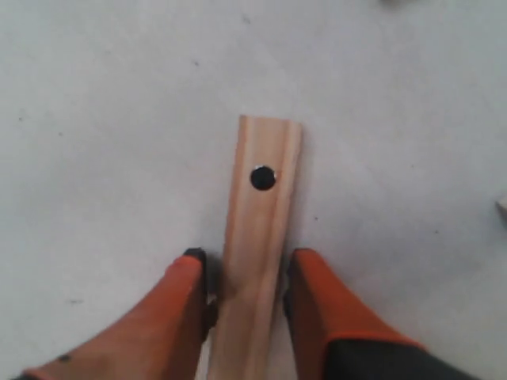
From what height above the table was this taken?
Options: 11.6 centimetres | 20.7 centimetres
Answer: 11.6 centimetres
